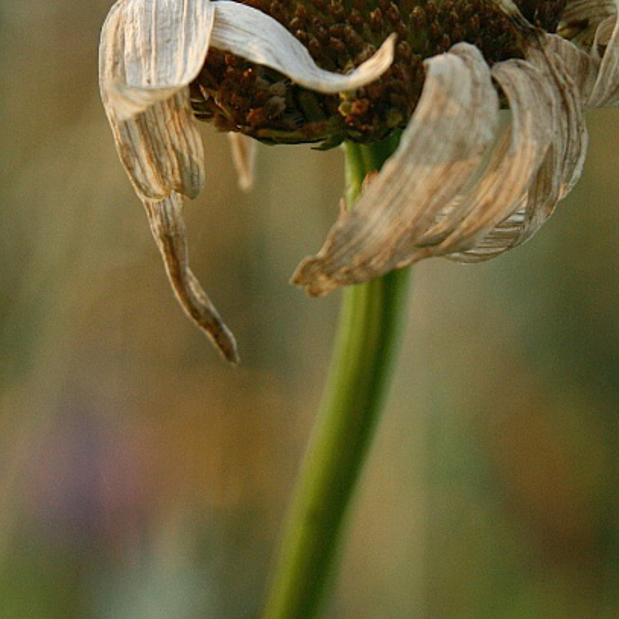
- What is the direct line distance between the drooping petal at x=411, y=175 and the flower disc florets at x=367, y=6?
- ~1.5 centimetres
